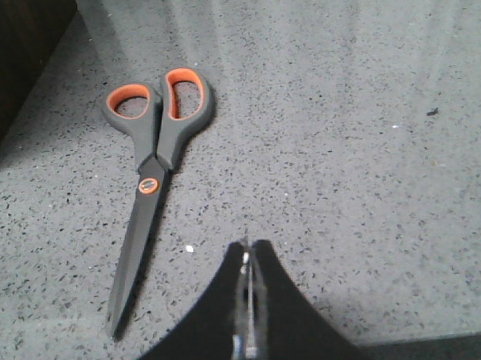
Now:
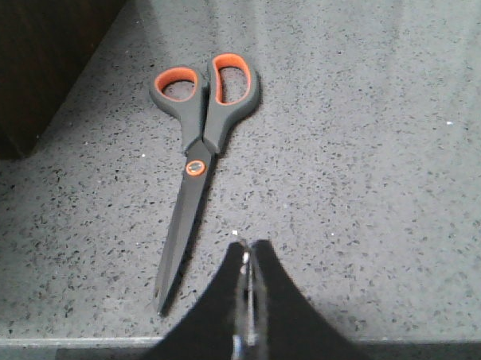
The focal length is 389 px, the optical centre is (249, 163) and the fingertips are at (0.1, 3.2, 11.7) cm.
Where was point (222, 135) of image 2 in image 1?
[175, 150]
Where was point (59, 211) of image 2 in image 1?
[8, 239]
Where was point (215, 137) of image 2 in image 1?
[168, 153]
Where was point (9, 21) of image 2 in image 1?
out of view
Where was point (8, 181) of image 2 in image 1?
out of view
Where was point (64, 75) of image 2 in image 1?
[13, 94]
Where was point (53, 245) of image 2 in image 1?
[3, 275]
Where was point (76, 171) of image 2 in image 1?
[26, 196]
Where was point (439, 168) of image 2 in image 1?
[386, 171]
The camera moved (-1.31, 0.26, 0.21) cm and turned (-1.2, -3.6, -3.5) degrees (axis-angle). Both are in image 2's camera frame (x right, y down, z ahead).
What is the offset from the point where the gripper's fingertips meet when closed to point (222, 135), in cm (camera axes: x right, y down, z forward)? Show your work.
Same point in image 1: (175, 150)
Lens distortion: small
With the camera's turn undone = (175, 150) rotated by (1.2, 3.6, 3.5) degrees = (201, 138)
Shift in x = 201 - 222 = -21 px
Pixels from centre = 201 - 249 = -48 px
Depth = (focal length * move right - pixels from centre * move ahead) / shift = (389 * (-1.31) - (-48) * 0.21) / (-21) = (-509.59 - (-10.08)) / (-21) = -499.51 / (-21) = 23.8 cm
Right of the camera = (x - centre x) * depth / focal length = (222 - 249) * 23.8 / 389 = -1.7 cm
Down from the camera = (y - centre y) * depth / focal length = (135 - 163) * 23.8 / 389 = -1.7 cm
From the fingertips = (right, down, depth) - fingertips = (-1.7, -1.7, 23.8) - (0.1, 3.2, 11.7) = (-1.8, -4.9, 12.1) cm
Between the fingers? no
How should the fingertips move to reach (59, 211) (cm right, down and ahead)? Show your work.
Same point in image 1: (8, 239)
Lens distortion: small
With the camera's turn undone = (8, 239) rotated by (1.2, 3.6, 3.5) degrees = (38, 214)
Shift in x = 38 - 59 = -21 px
Pixels from centre = 38 - 249 = -211 px
Depth = (focal length * move right - pixels from centre * move ahead) / shift = (389 * (-1.31) - (-211) * 0.21) / (-21) = (-509.59 - (-44.31)) / (-21) = -465.28 / (-21) = 22.2 cm
Right of the camera = (x - centre x) * depth / focal length = (59 - 249) * 22.2 / 389 = -10.8 cm
Down from the camera = (y - centre y) * depth / focal length = (211 - 163) * 22.2 / 389 = 2.7 cm
From the fingertips = (right, down, depth) - fingertips = (-10.8, 2.7, 22.2) - (0.1, 3.2, 11.7) = (-10.9, -0.5, 10.5) cm
Between the fingers? no
